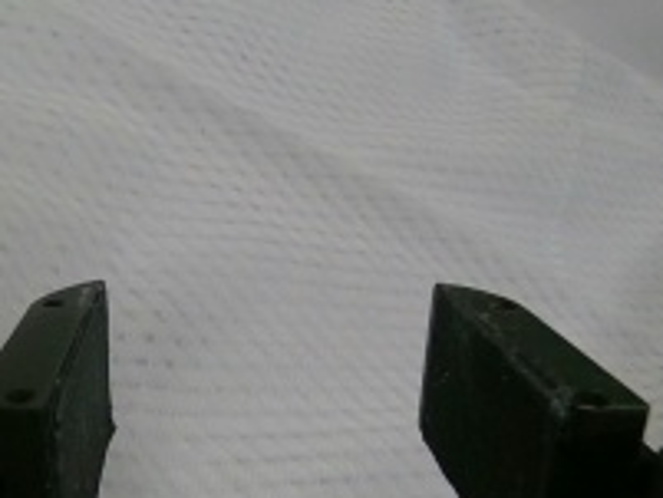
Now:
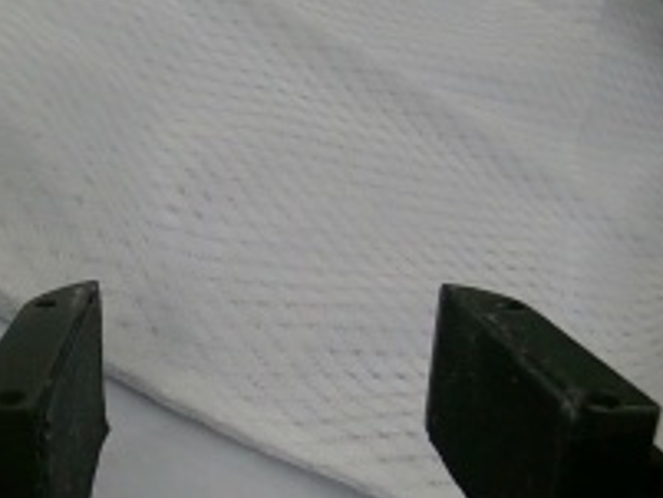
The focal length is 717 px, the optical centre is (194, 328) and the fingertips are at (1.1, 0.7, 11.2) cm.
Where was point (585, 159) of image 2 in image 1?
[569, 251]
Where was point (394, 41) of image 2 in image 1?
[369, 136]
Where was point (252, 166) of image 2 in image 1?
[225, 299]
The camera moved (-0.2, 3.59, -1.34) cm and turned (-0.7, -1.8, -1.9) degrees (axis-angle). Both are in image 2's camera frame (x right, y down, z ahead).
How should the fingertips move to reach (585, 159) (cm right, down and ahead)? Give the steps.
In image 1: (569, 251)
Lens distortion: small
Without the rotation = (569, 251) rotated by (0.7, 1.8, 1.9) degrees = (601, 254)
Disparity in y = 254 - 159 = 95 px
Pixels from centre = 254 - 328 = -74 px
Depth = (focal length * move down - pixels from centre * move ahead) / disparity = (717 * 3.59 - (-74) * (-1.34)) / 95 = (2574.03 - 99.16) / 95 = 2474.87 / 95 = 26.1 cm
Right of the camera = (x - centre x) * depth / focal length = (585 - 194) * 26.1 / 717 = 14.2 cm
Down from the camera = (y - centre y) * depth / focal length = (159 - 328) * 26.1 / 717 = -6.2 cm
From the fingertips = (right, down, depth) - fingertips = (14.2, -6.2, 26.1) - (1.1, 0.7, 11.2) = (13.1, -6.9, 14.9) cm
Between the fingers? no
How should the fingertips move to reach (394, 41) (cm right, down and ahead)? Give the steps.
In image 1: (369, 136)
Lens distortion: small
Without the rotation = (369, 136) rotated by (0.7, 1.8, 1.9) degrees = (400, 131)
Disparity in y = 131 - 41 = 90 px
Pixels from centre = 131 - 328 = -197 px
Depth = (focal length * move down - pixels from centre * move ahead) / disparity = (717 * 3.59 - (-197) * (-1.34)) / 90 = (2574.03 - 263.98) / 90 = 2310.05 / 90 = 25.7 cm
Right of the camera = (x - centre x) * depth / focal length = (394 - 194) * 25.7 / 717 = 7.2 cm
Down from the camera = (y - centre y) * depth / focal length = (41 - 328) * 25.7 / 717 = -10.3 cm
From the fingertips = (right, down, depth) - fingertips = (7.2, -10.3, 25.7) - (1.1, 0.7, 11.2) = (6.1, -11.0, 14.5) cm
Between the fingers? no
